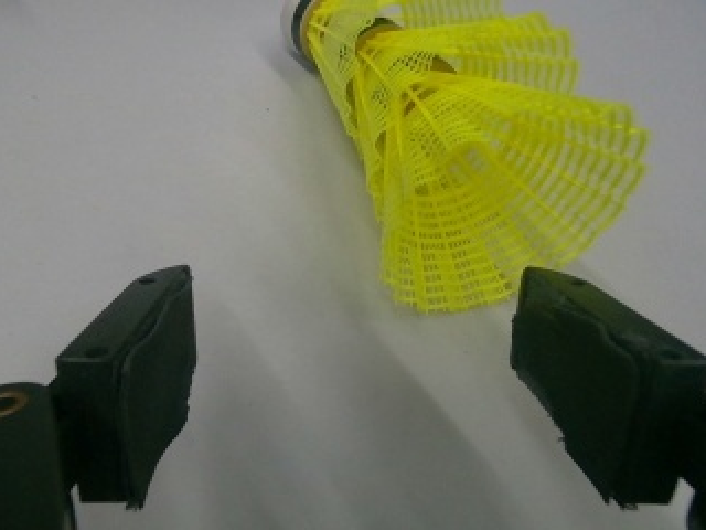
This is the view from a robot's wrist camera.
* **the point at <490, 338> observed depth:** 13.3 centimetres.
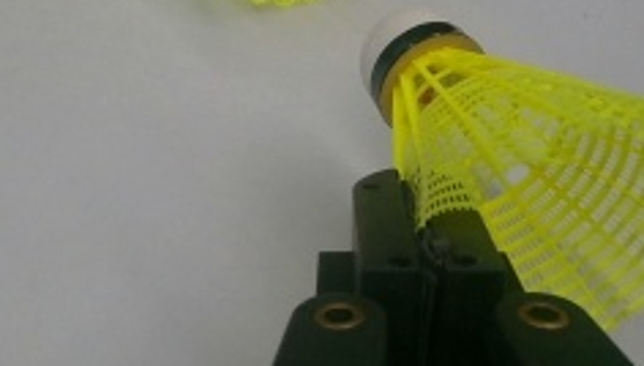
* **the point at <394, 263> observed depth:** 7.9 centimetres.
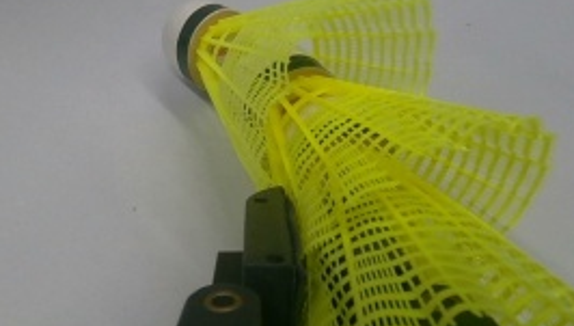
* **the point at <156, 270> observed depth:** 11.8 centimetres.
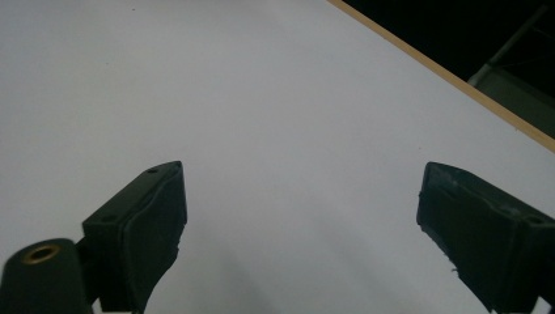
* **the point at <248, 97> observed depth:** 23.2 centimetres.
